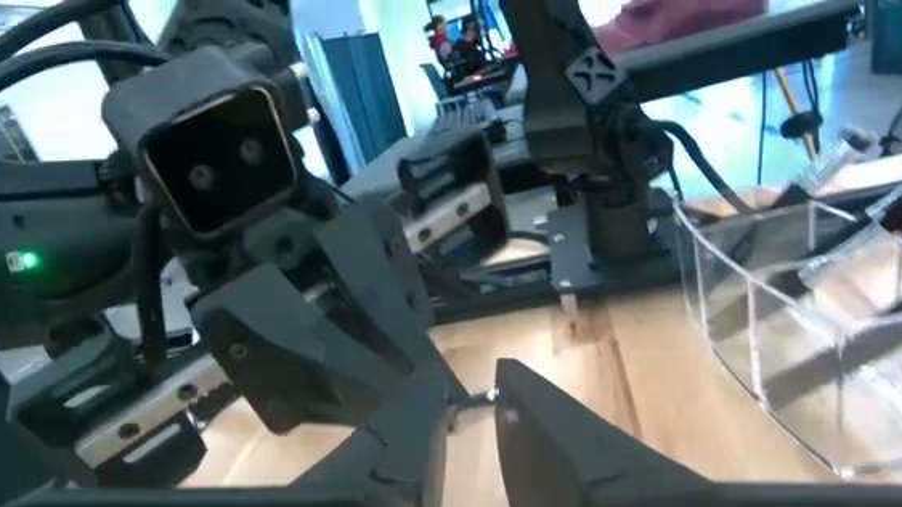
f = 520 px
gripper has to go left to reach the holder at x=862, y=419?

no

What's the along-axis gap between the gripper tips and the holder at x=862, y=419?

4.6 in.

